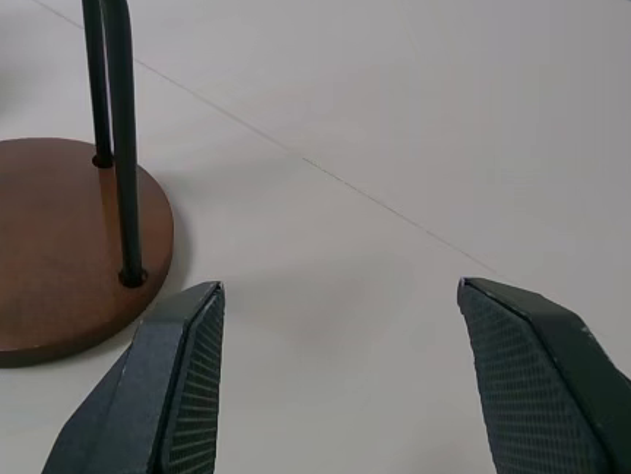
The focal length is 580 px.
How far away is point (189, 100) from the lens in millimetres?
288

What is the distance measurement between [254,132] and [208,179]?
43mm

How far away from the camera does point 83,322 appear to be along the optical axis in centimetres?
18.6

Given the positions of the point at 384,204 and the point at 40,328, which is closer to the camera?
the point at 40,328

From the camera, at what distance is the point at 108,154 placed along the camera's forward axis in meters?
0.232

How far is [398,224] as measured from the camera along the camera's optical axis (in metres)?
0.260

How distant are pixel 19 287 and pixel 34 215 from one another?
0.034m

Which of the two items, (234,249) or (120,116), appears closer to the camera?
(120,116)

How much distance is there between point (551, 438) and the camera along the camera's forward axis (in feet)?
0.231

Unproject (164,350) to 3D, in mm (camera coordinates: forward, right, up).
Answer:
(72, -19, -14)

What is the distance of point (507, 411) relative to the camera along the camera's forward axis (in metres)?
0.084

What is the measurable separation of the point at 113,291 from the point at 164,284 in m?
0.021

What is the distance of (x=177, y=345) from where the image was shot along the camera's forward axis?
72mm

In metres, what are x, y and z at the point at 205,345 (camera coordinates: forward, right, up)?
(0.080, -0.015, -0.015)

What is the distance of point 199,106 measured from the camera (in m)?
0.285

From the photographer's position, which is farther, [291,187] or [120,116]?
[291,187]

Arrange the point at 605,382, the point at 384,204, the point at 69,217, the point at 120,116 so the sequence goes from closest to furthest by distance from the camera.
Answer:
the point at 605,382
the point at 120,116
the point at 69,217
the point at 384,204

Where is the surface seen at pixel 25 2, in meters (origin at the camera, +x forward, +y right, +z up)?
(0.322, -0.169, 0.137)

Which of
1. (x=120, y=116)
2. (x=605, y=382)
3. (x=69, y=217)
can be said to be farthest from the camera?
(x=69, y=217)

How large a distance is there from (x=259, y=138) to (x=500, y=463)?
21.5 centimetres

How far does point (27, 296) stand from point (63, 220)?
0.120 feet

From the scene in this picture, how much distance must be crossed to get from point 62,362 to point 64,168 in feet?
0.284

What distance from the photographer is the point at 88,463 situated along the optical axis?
59mm
